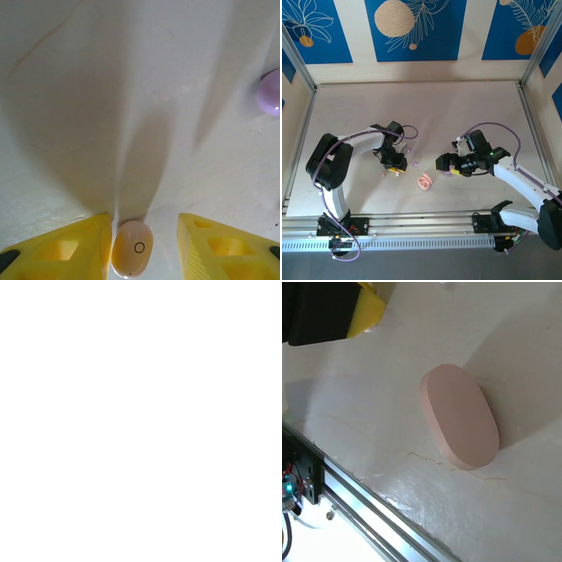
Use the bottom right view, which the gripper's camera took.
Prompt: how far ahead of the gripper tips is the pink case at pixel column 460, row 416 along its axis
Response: around 0.086 meters

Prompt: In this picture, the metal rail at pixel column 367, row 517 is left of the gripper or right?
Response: left

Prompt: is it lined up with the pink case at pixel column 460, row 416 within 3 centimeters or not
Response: yes

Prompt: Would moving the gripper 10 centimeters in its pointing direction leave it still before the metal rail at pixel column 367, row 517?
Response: yes

